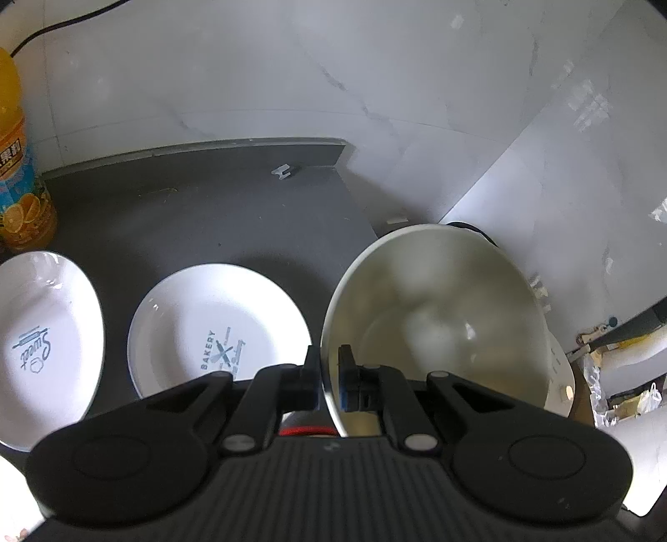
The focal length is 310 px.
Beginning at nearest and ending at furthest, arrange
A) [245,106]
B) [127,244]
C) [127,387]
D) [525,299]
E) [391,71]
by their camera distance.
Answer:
[525,299] < [127,387] < [127,244] < [245,106] < [391,71]

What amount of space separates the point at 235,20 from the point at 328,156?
278 mm

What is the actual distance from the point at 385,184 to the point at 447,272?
0.509 meters

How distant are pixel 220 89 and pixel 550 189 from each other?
2.625 feet

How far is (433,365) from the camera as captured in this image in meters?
0.214

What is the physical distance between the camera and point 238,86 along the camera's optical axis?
31.3cm

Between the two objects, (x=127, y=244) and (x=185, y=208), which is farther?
(x=185, y=208)

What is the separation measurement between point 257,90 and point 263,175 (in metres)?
0.137

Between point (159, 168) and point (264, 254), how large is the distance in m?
0.185

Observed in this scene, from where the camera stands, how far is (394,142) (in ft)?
1.775

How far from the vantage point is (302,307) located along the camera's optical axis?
35.8cm

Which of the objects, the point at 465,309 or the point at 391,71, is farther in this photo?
the point at 391,71

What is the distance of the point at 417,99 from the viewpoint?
0.453 m

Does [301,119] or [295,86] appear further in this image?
[301,119]

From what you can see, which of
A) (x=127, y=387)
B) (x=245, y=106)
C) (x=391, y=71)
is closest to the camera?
(x=127, y=387)

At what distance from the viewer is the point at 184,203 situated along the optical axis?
365 millimetres

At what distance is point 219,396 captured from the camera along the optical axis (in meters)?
0.080

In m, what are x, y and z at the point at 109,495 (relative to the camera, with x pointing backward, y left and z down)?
(-0.034, 0.039, 0.039)

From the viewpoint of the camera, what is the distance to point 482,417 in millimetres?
65

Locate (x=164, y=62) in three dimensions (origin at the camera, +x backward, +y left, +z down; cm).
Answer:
(-23.7, 17.6, -23.0)

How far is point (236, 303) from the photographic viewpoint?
1.036ft

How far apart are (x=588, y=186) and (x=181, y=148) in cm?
87.3

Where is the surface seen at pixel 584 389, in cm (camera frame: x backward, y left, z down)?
(-84.4, -98.7, 43.1)
